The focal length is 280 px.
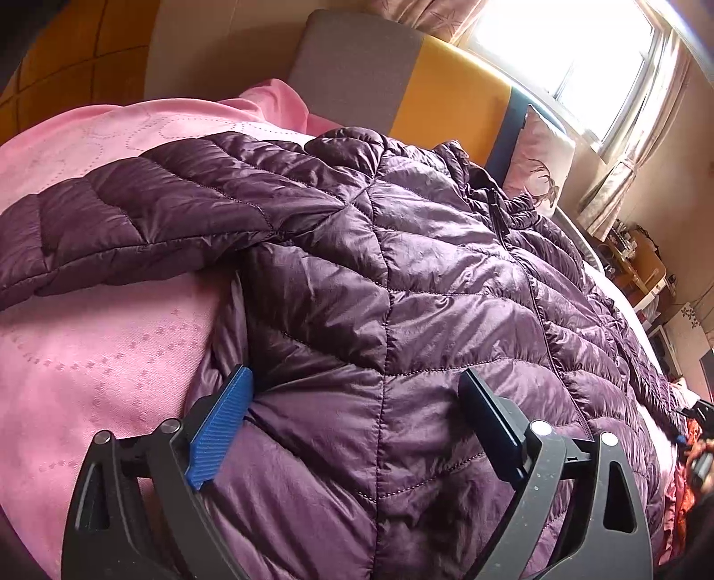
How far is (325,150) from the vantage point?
216 millimetres

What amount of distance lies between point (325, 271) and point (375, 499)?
0.105m

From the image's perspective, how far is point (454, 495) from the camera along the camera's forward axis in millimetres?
86

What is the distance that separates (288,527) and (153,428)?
65 millimetres

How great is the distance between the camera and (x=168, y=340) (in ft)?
0.344

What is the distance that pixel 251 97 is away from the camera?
0.532 meters

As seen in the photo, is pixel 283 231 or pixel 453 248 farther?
pixel 453 248

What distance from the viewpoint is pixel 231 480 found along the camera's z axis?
0.252 feet

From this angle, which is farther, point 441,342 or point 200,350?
point 441,342

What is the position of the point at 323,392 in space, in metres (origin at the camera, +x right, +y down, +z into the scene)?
(-0.014, 0.037, 0.106)

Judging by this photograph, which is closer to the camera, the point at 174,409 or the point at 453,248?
the point at 174,409

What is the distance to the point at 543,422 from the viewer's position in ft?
0.225

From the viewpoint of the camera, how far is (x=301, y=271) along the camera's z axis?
13.3 centimetres

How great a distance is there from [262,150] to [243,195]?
8.1 cm

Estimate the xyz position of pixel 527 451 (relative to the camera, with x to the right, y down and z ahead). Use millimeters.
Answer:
(52, 46, 64)

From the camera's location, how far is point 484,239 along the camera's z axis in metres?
0.224

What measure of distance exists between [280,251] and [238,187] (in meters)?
0.052
